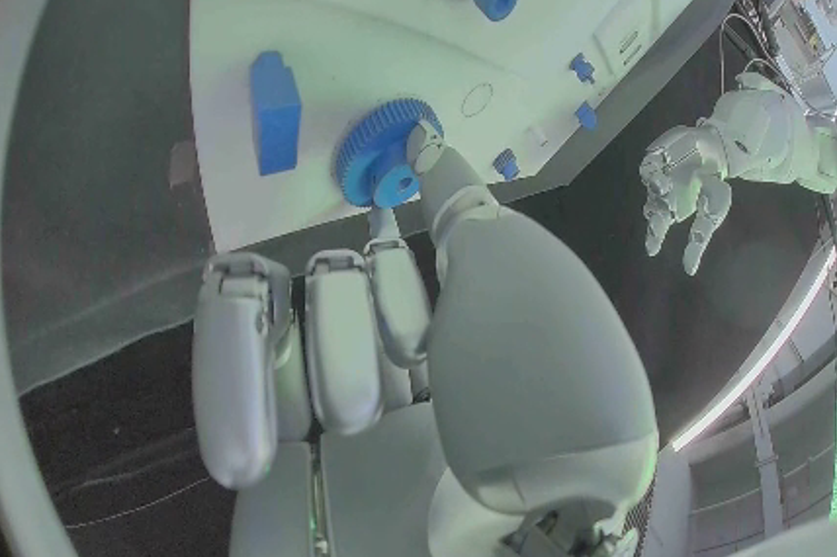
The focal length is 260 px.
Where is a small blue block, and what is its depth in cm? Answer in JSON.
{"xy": [274, 102], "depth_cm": 5.5}
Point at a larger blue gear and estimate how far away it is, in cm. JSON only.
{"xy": [366, 161], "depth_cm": 11.9}
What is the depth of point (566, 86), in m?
0.218
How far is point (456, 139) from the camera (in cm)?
18.4
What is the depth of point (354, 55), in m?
0.085
